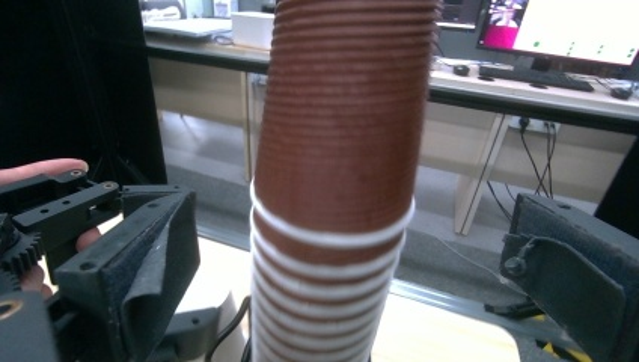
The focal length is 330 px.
- estimated depth of the spot at pixel (36,138) (m): 1.23
- larger camera distance the spot at pixel (490,113) or the spot at pixel (38,225): spot at pixel (490,113)
- the spot at pixel (98,148) distance to camera (m): 1.41
- the spot at pixel (128,23) camera distance (m): 1.22
